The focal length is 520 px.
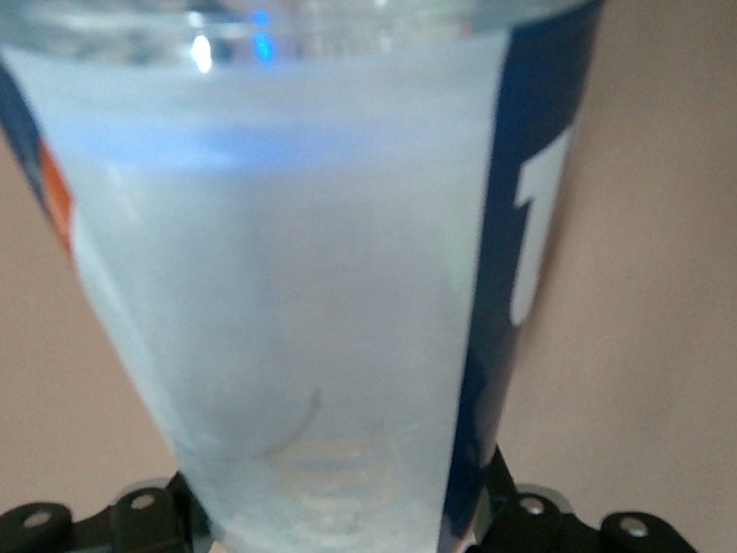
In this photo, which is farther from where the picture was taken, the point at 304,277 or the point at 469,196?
the point at 469,196

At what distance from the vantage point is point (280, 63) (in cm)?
10.9

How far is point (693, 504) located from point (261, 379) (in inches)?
10.87

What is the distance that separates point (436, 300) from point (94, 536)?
0.281 feet

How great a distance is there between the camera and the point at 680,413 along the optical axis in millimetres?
254

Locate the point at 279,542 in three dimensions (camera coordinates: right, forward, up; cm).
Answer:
(-1.5, 8.5, -4.4)

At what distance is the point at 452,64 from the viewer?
12.1 centimetres

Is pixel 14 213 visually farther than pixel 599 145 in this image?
Yes

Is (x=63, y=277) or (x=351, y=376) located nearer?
(x=351, y=376)

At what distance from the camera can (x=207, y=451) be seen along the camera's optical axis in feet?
0.300

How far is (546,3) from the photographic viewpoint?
131mm

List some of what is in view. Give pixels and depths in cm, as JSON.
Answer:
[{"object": "can", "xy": [312, 281], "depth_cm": 9.6}]

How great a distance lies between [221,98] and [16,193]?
0.976 ft

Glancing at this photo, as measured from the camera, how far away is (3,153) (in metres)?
0.327

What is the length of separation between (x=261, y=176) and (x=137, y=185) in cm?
2.6

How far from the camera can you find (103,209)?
0.357ft

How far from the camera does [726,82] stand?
8.42 inches

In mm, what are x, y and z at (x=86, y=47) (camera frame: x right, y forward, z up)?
(-63, 116, 51)
